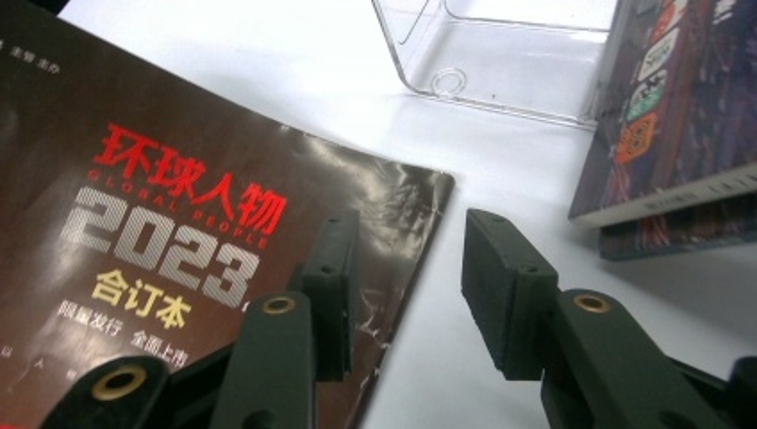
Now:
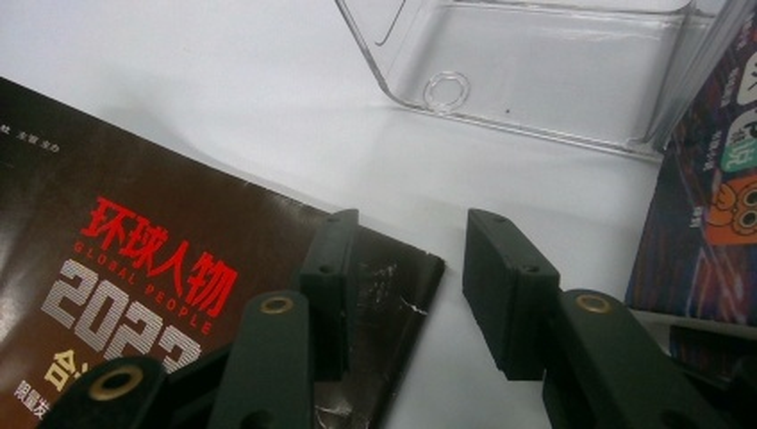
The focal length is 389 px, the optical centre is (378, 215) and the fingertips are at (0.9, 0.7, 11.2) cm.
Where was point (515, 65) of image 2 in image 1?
[500, 64]
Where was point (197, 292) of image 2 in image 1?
[249, 215]
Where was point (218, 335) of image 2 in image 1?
[273, 248]
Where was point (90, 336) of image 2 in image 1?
[136, 257]
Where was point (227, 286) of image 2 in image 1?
[278, 210]
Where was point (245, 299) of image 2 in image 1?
[296, 220]
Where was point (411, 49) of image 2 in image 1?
[423, 51]
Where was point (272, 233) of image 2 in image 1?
[314, 167]
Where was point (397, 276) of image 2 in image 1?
[418, 193]
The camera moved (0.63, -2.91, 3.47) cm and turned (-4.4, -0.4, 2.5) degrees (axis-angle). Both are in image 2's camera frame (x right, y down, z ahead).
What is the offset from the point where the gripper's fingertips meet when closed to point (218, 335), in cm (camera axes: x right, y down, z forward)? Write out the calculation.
In image 1: (273, 248)
Lens distortion: small
Without the rotation = (273, 248) rotated by (4.4, 0.4, -2.5) degrees = (277, 222)
Parallax in y = 222 - 335 = -113 px
Pixels from centre = 222 - 215 = 7 px
Depth = (focal length · move down - pixels from centre · move ahead) / parallax = (389 · (-2.91) - 7 · 3.47) / (-113) = (-1131.99 - 24.29) / (-113) = -1156.28 / (-113) = 10.2 cm
Right of the camera = (x - centre x) · depth / focal length = (218 - 378) · 10.2 / 389 = -4.2 cm
Down from the camera = (y - centre y) · depth / focal length = (335 - 215) · 10.2 / 389 = 3.1 cm
From the fingertips = (right, down, depth) - fingertips = (-4.2, 3.1, 10.2) - (0.9, 0.7, 11.2) = (-5.1, 2.4, -1.0) cm
Would the fingertips close on that exact spot? no
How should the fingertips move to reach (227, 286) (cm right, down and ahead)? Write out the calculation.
In image 1: (278, 210)
Lens distortion: small
Without the rotation = (278, 210) rotated by (4.4, 0.4, -2.5) degrees = (280, 184)
Parallax in y = 184 - 286 = -102 px
Pixels from centre = 184 - 215 = -31 px
Depth = (focal length · move down - pixels from centre · move ahead) / parallax = (389 · (-2.91) - (-31) · 3.47) / (-102) = (-1131.99 - (-107.57)) / (-102) = -1024.42 / (-102) = 10.0 cm
Right of the camera = (x - centre x) · depth / focal length = (227 - 378) · 10.0 / 389 = -3.9 cm
Down from the camera = (y - centre y) · depth / focal length = (286 - 215) · 10.0 / 389 = 1.8 cm
From the fingertips = (right, down, depth) - fingertips = (-3.9, 1.8, 10.0) - (0.9, 0.7, 11.2) = (-4.8, 1.1, -1.2) cm
Would the fingertips close on that exact spot? maybe
